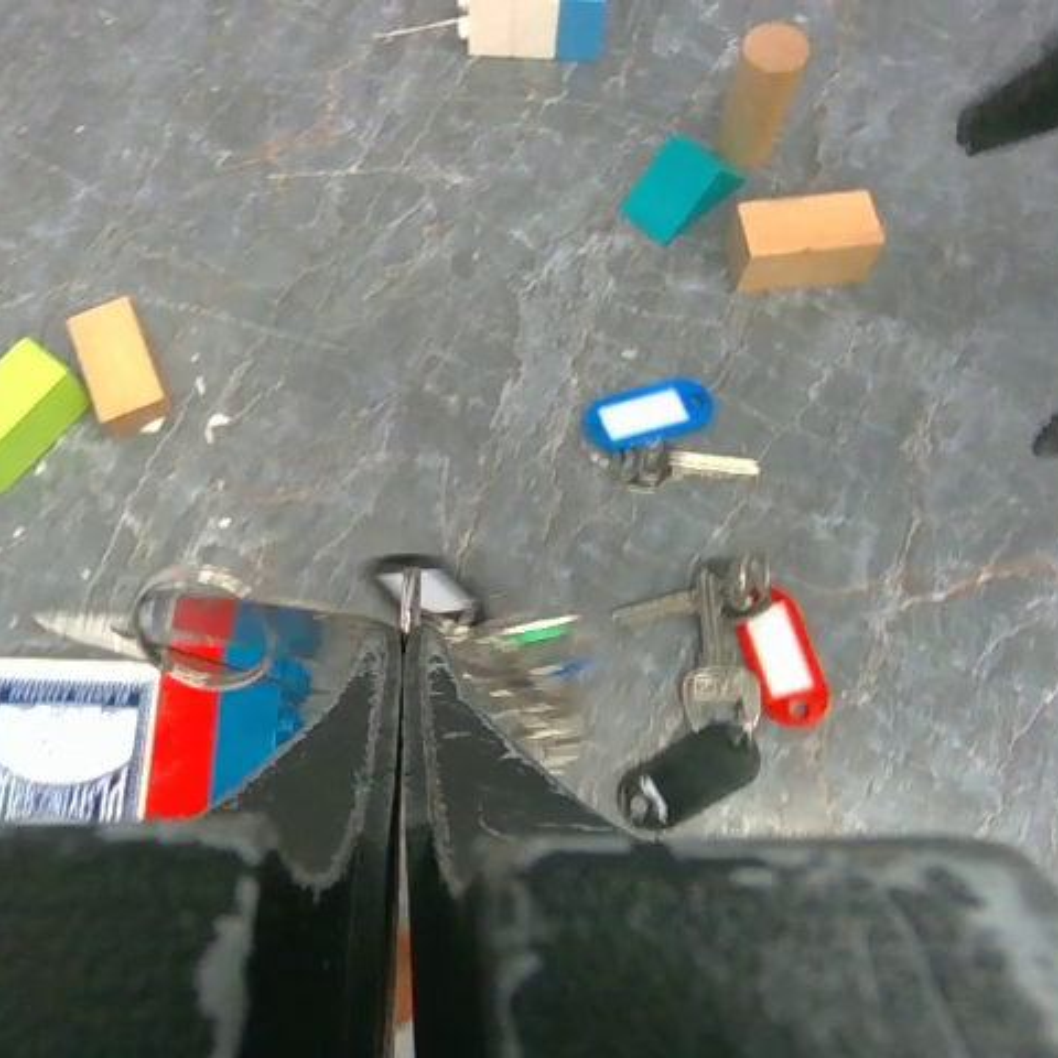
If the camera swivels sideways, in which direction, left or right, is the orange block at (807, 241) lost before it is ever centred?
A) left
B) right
A
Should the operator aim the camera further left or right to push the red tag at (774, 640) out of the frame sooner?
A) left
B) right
A
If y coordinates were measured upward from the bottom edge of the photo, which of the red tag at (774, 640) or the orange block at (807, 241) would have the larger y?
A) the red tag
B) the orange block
B
